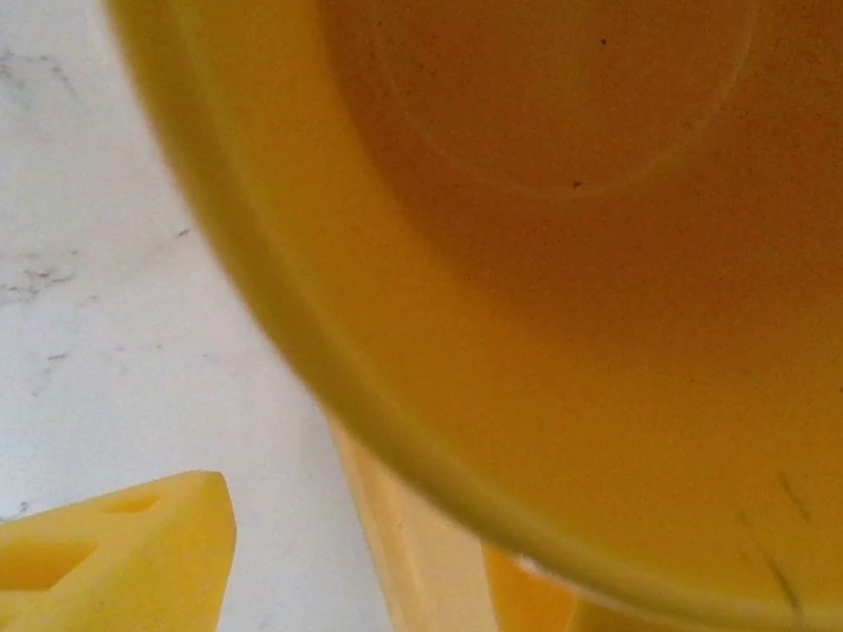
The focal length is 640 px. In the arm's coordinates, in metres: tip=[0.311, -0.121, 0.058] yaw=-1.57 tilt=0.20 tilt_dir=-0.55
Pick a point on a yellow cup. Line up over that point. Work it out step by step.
Yellow cup: pixel (592, 208)
Going straight down, the gripper lands at: (454, 507)
Gap right in the picture ≈ 0.028 m
Gap up in the picture ≈ 0.039 m
Picture right, in the arm's axes = (cos(yaw), sin(yaw)) = (cos(-1.57), sin(-1.57)) = (0.001, -1.000)
Picture up, in the arm's axes = (-sin(yaw), cos(yaw)) = (1.000, 0.001)
Move = gap right × picture right + gap up × picture up = 0.028 × (0.001, -1.000) + 0.039 × (1.000, 0.001) = (0.039, -0.028) m
Target = tip + move = (0.311, -0.121) + (0.039, -0.028) = (0.350, -0.149) m
Distance to move = √(0.039² + (-0.028)²) = 0.048 m
Already lined up (within 0.02 m)? 0.048 ≥ 0.02, so no
